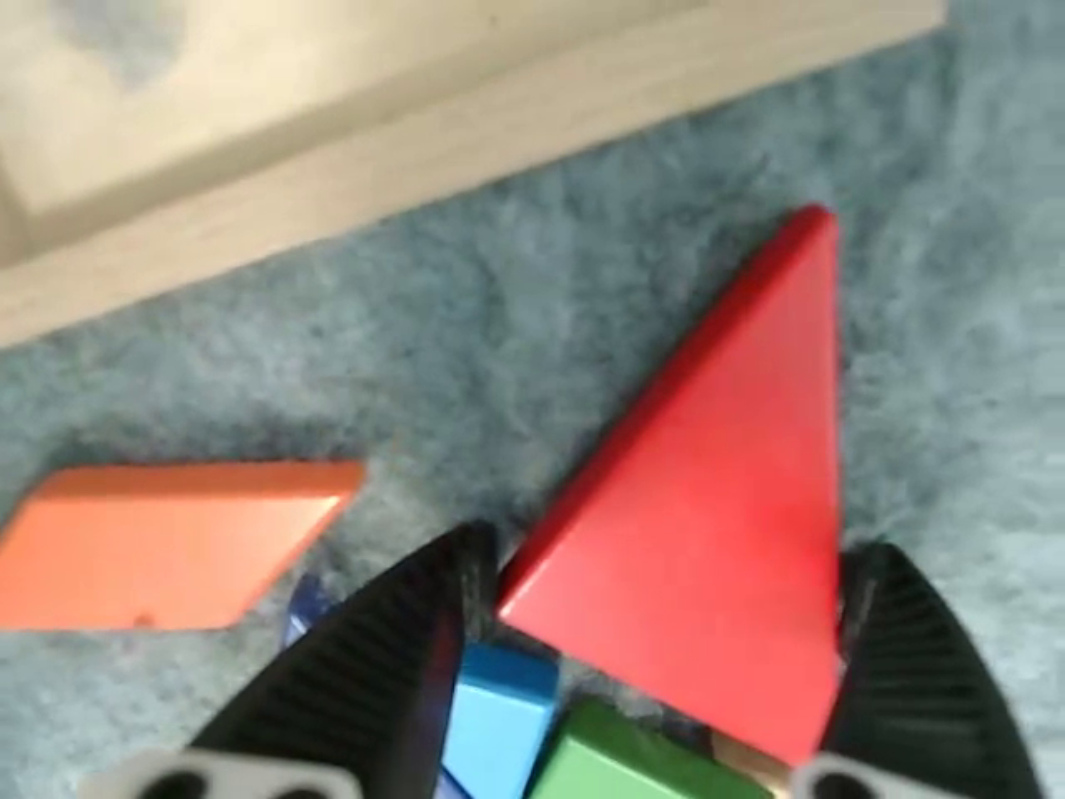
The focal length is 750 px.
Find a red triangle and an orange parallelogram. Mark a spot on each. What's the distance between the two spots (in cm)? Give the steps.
Red triangle: at (716, 483), depth ≈ 9.8 cm
Orange parallelogram: at (168, 543), depth ≈ 10.9 cm
Gap across the image ≈ 7.7 cm
Depth gap = 10.9 − 9.8 = 1.1 cm
Total distance = √(gap across the image² + depth gap²) = √(7.7² + 1.1²) = 7.8 cm
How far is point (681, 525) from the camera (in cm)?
10.1
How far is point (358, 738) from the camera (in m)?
0.08
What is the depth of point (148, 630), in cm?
12.9
